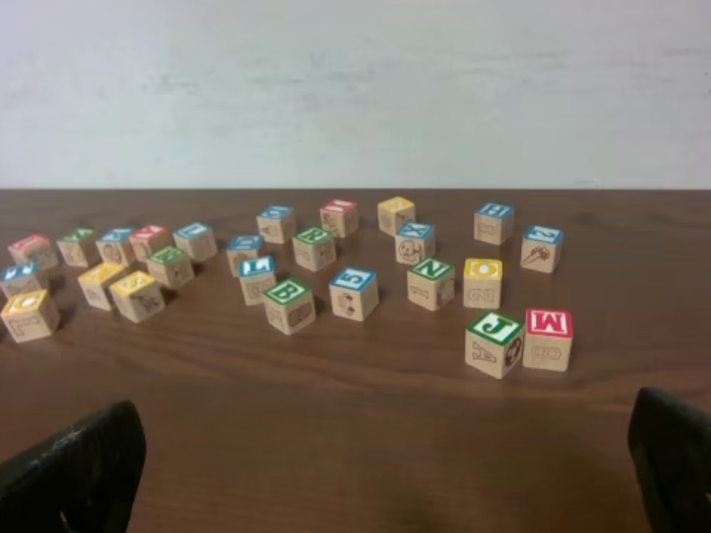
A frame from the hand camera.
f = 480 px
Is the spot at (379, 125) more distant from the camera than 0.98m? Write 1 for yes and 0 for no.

0

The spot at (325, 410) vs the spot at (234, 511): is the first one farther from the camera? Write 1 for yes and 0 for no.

1

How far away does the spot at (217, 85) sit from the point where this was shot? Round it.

0.61m

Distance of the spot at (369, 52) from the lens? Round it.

0.55m

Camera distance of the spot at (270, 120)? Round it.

0.62m

